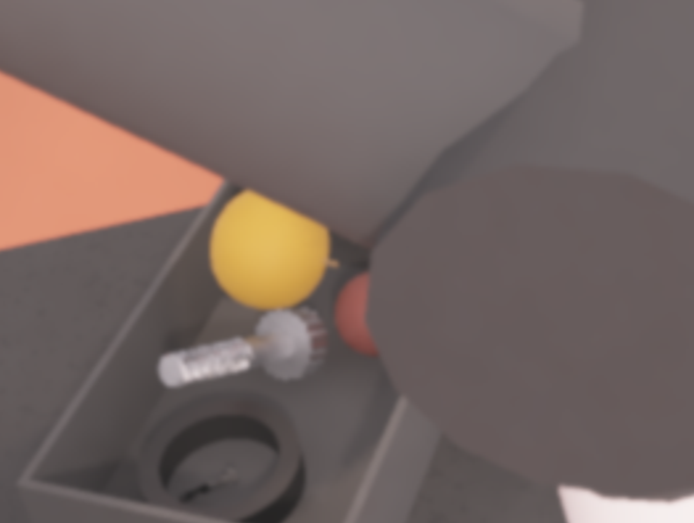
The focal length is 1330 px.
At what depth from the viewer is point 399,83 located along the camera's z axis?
29.3cm

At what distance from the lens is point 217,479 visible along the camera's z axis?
83.2 cm

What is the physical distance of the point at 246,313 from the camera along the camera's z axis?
0.96 m

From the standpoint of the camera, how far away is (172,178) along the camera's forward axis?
2.67 metres

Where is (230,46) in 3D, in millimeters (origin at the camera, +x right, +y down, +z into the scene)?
(-25, -47, 291)

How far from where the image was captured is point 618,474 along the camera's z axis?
0.32 metres

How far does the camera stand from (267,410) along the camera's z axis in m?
0.85

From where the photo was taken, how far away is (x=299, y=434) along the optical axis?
0.86m

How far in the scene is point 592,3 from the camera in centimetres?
31.4

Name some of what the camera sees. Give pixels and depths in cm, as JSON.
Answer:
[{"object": "bolt", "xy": [275, 347], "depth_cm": 86.2}]
